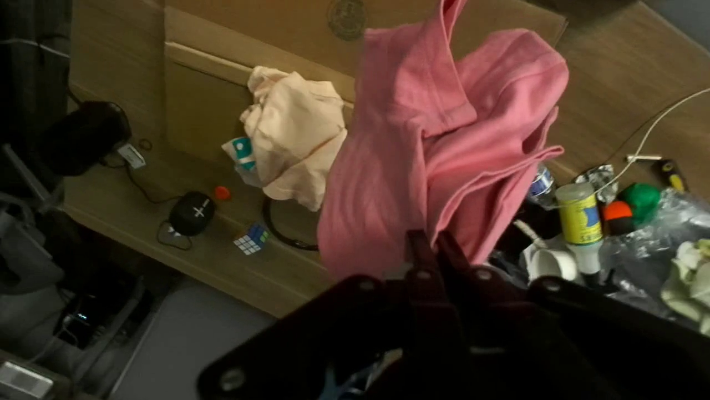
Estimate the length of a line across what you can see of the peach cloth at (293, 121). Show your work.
True size ≈ 16.3 cm
Edges: (272, 198), (305, 79)
Size in the image = √((305 - 272)² + (198 - 79)²) = 123 px
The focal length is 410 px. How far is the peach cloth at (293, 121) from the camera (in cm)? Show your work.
Distance from the camera = focal length · true size / size in the image = 410 · 16.3 / 123 = 54.3 cm
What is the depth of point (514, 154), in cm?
16.3
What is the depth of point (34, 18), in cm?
176.0
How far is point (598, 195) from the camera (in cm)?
82.9
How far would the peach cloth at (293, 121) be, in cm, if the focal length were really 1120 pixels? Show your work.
Distance from the camera = focal length · true size / size in the image = 1120 · 16.3 / 123 = 148.4 cm
